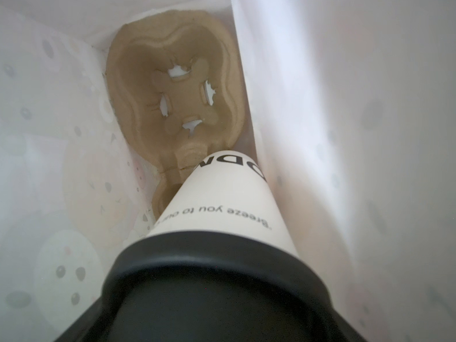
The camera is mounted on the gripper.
How far is the white cup at 220,201 from where the fingertips are? Round it. Don't use digits.

four centimetres

What horizontal-and-vertical displacement aligns the gripper with the brown pulp carrier at 176,96? Round it. Don't use digits.

left four centimetres, then up seven centimetres

After a 20 centimetres push forward along its pointing axis, is the end effector still shy of the brown pulp carrier at 176,96? (yes/no)

no

